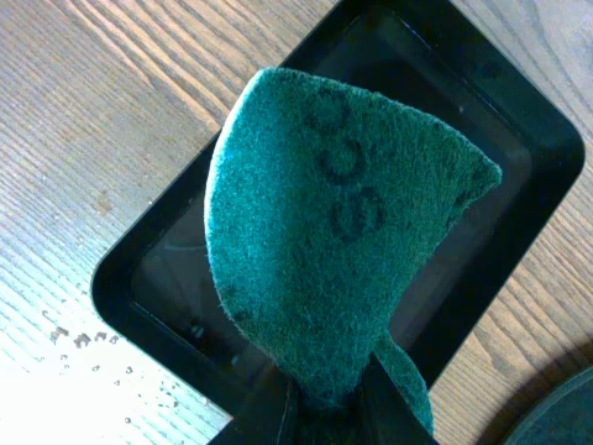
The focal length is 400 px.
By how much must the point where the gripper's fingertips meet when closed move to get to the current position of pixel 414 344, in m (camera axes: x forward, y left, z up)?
(0.171, -0.074, -0.048)

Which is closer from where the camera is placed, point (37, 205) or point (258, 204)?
point (258, 204)

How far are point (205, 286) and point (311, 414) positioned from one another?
184 millimetres

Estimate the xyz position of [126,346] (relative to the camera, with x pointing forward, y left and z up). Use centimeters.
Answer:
(24.7, 10.1, -7.5)

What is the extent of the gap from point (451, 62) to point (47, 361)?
1.048 ft

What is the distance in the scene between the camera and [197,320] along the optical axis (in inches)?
9.83

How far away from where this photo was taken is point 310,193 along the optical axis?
7.4 centimetres

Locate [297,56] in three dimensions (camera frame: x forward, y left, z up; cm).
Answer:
(23.9, -0.1, 9.9)

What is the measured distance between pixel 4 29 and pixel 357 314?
283 mm

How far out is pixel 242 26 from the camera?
26.5 centimetres

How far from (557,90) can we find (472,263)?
155 millimetres

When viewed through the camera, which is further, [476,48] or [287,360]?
[476,48]

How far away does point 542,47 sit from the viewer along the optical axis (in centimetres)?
29.5

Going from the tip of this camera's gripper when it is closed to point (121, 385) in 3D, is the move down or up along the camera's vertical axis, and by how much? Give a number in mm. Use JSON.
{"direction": "down", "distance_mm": 63}

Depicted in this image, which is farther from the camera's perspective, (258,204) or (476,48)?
(476,48)

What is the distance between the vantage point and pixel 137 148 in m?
0.253

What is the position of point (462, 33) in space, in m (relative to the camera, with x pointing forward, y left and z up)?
(0.250, -0.107, 0.121)

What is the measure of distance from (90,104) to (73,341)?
0.142 metres

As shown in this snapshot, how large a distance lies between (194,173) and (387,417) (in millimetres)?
190

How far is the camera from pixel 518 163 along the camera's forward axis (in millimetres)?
283

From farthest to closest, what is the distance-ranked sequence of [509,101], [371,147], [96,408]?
[509,101], [96,408], [371,147]

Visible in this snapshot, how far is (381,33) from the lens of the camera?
0.274 m

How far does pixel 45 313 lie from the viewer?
24.3cm

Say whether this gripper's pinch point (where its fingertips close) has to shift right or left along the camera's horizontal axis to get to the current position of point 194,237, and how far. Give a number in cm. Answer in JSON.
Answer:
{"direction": "left", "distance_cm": 6.8}

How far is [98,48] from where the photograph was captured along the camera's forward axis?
0.829 feet

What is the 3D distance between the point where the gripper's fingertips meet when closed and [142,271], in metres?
0.179

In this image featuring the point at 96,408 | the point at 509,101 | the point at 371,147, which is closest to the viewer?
the point at 371,147
